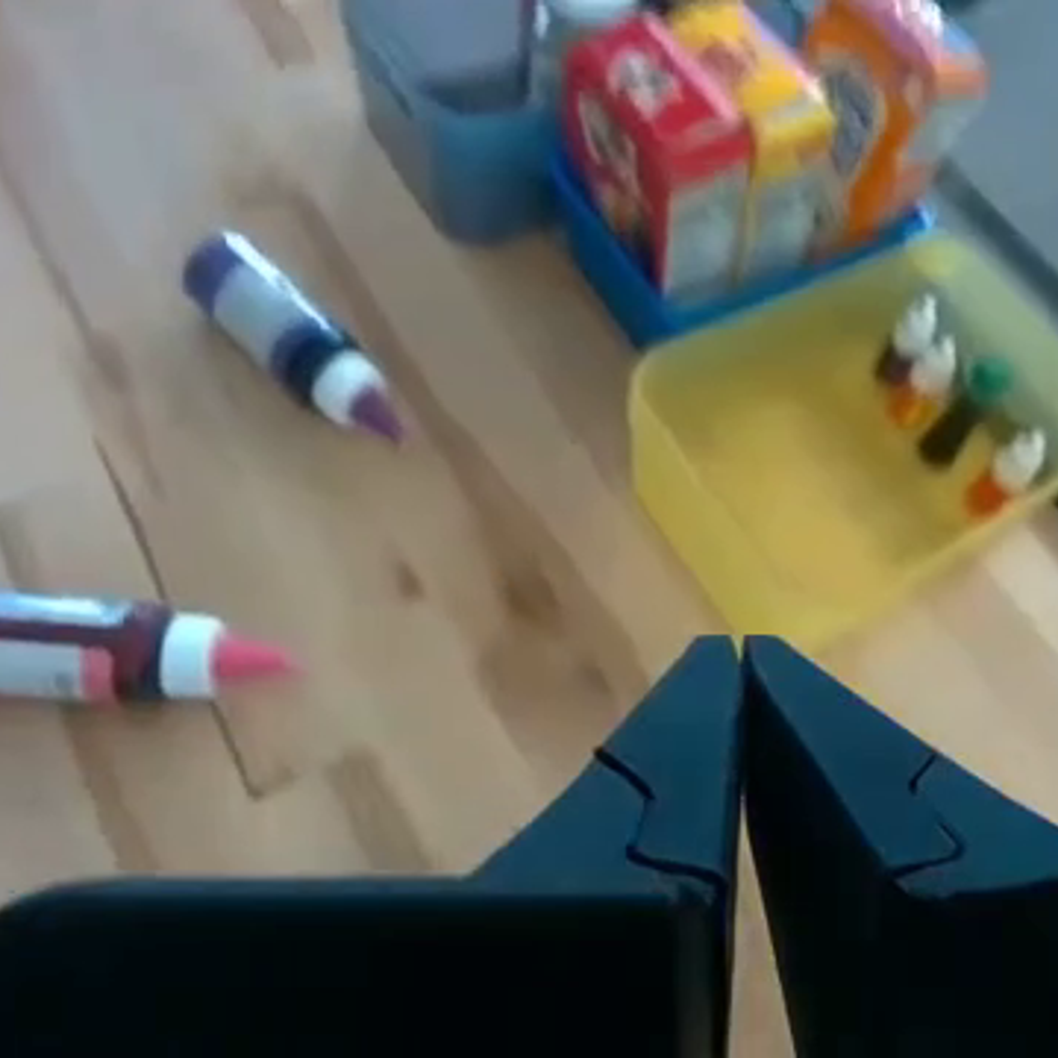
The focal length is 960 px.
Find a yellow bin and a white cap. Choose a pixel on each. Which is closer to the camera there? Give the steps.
Yellow bin: pixel (812, 524), depth ≈ 41.8 cm
White cap: pixel (186, 659), depth ≈ 31.9 cm
Compare the depths: 31.9 < 41.8
Closer to the camera: white cap
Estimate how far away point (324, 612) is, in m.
0.362
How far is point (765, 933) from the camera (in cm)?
32.9
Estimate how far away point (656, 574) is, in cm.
39.3
